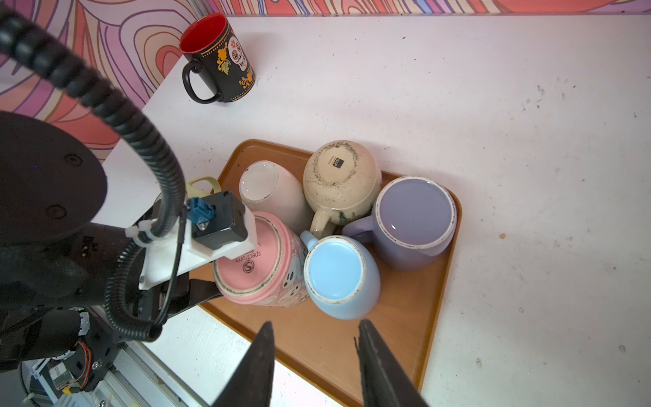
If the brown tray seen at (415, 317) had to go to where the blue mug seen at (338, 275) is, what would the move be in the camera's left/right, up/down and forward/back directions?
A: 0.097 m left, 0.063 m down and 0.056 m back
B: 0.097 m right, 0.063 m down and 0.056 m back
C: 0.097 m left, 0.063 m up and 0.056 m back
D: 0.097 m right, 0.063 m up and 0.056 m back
C
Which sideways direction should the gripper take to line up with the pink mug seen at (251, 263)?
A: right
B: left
B
